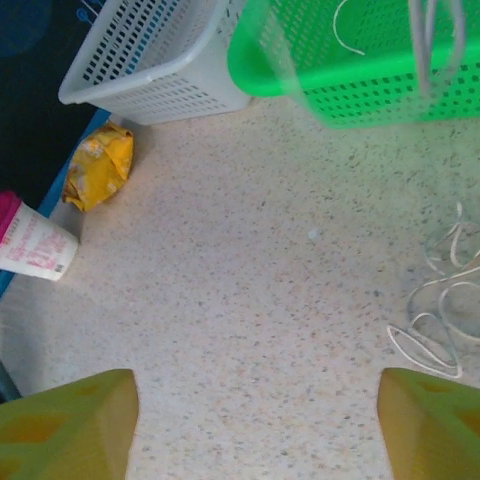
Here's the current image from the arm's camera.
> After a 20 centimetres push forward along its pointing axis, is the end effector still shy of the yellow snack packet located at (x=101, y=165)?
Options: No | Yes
Yes
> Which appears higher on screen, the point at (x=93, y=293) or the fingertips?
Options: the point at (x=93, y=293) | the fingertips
the point at (x=93, y=293)
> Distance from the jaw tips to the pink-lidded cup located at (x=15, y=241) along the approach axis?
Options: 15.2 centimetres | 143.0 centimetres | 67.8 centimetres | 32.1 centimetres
32.1 centimetres
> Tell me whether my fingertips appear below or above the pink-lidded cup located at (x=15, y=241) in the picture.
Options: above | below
below
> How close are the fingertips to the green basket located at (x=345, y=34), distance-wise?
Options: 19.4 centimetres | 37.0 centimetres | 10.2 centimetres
37.0 centimetres
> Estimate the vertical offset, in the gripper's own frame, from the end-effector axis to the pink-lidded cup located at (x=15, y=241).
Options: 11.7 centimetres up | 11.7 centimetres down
11.7 centimetres down
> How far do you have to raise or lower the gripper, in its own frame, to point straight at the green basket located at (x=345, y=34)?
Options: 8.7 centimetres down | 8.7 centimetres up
8.7 centimetres up
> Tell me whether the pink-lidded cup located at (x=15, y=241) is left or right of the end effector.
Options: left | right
left
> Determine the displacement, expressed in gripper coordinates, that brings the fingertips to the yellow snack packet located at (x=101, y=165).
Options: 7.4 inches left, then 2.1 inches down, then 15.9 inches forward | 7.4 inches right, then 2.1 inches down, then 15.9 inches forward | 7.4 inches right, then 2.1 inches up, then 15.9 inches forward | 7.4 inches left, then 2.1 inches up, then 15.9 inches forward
7.4 inches left, then 2.1 inches down, then 15.9 inches forward
